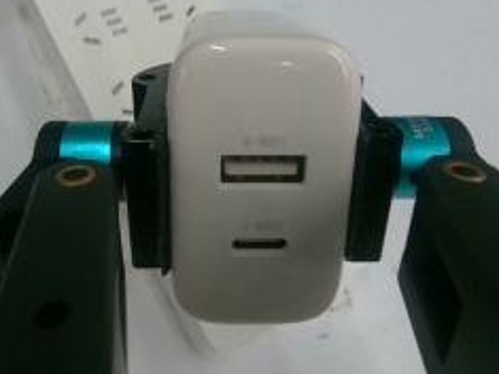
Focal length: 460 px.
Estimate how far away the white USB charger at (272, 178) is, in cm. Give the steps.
Real span: about 3.4 cm
Edge pixels: (170, 178), (351, 178)
Span in the image = 351 - 170 = 181 px
Depth = focal length * real span / span in the image = 460 * 3.4 / 181 = 8.6 cm
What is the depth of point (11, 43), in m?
0.243
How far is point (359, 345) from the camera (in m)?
0.206
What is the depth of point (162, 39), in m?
0.228
